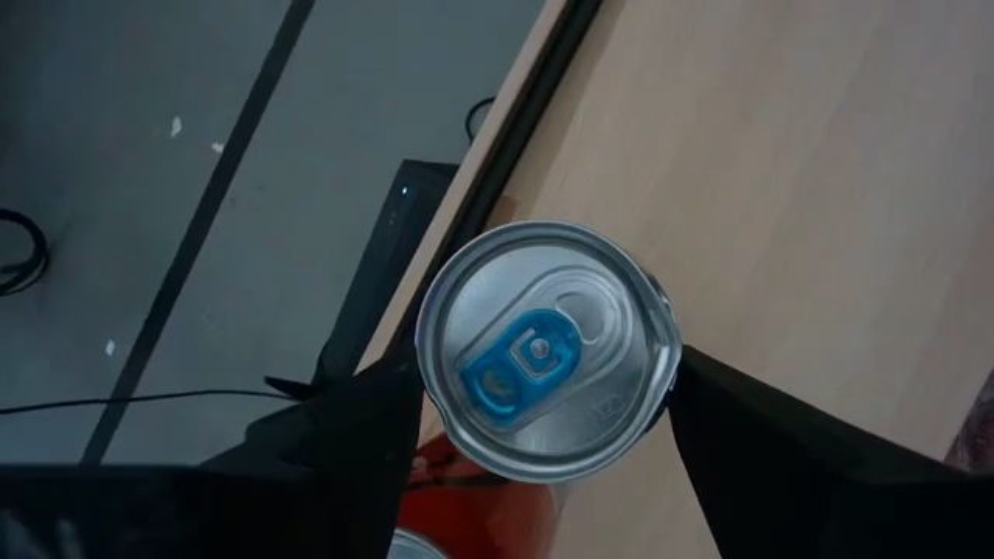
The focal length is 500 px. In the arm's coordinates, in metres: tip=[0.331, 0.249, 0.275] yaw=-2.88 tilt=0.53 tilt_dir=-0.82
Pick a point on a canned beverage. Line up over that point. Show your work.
Canned beverage: at (550, 343)
Spot straight below the gripper: (547, 371)
Offset right in the picture ≈ 0.003 m
Offset up in the picture ≈ 0.007 m
Picture right, in the arm's axes = (cos(yaw), sin(yaw)) = (cos(-2.88), sin(-2.88)) = (-0.966, -0.259)
Picture up, in the arm's axes = (-sin(yaw), cos(yaw)) = (0.259, -0.966)
Move = offset right × picture right + offset up × picture up = 0.003 × (-0.966, -0.259) + 0.007 × (0.259, -0.966) = (-0.001, -0.008) m
Goal = tip + move = (0.331, 0.249) + (-0.001, -0.008) = (0.330, 0.241) m
Length of the move = √((-0.001)² + (-0.008)²) = 0.008 m
Lined up to begin with (within 0.02 m)? 0.008 < 0.02, so yes
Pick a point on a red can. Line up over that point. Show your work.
Red can: at (482, 517)
Spot straight below the gripper: (547, 371)
Offset right in the picture ≈ -0.022 m
Offset up in the picture ≈ -0.041 m
Picture right, in the arm's axes = (cos(yaw), sin(yaw)) = (cos(-2.88), sin(-2.88)) = (-0.966, -0.259)
Picture up, in the arm's axes = (-sin(yaw), cos(yaw)) = (0.259, -0.966)
Move = offset right × picture right + offset up × picture up = -0.022 × (-0.966, -0.259) + (-0.041) × (0.259, -0.966) = (0.011, 0.045) m
Goal = tip + move = (0.331, 0.249) + (0.011, 0.045) = (0.342, 0.294) m
Length of the move = √(0.011² + 0.045²) = 0.046 m
Lined up to begin with (within 0.02 m)? 0.046 ≥ 0.02, so no
